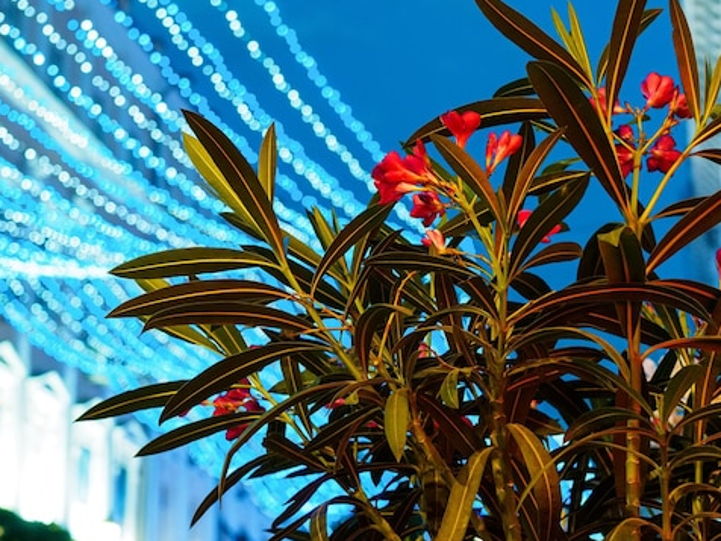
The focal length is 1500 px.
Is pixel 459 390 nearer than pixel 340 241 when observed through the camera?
No

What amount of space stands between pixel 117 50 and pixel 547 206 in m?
29.3

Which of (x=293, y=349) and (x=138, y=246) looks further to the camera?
(x=138, y=246)

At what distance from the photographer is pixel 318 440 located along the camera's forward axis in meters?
2.16

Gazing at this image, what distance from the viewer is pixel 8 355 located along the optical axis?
80.6 feet

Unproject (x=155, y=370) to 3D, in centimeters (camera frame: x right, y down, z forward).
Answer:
(-347, 169, 2540)

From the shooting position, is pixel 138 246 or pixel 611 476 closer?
pixel 611 476

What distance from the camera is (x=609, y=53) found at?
86.7 inches

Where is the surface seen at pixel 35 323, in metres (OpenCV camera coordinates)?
(-5.36, 0.87, 24.76)

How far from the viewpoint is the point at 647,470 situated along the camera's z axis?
96.5 inches

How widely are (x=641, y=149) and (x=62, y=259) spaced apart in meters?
17.8

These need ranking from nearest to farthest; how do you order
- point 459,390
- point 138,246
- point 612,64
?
point 612,64
point 459,390
point 138,246

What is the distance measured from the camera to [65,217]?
23.7m

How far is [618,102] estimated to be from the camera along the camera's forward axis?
2.36 m

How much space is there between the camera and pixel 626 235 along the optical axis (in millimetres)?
1956

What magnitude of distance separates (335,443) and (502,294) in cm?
41

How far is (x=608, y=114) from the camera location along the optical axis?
218 cm

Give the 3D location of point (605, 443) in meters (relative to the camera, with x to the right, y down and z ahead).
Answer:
(0.34, 0.24, 2.10)

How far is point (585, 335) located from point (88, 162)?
82.3 ft

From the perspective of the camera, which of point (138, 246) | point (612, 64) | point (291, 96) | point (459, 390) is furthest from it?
point (138, 246)

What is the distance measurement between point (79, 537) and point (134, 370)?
3.08 metres

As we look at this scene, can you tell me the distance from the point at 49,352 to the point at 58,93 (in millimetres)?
4513

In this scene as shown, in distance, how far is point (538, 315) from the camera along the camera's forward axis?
7.33ft
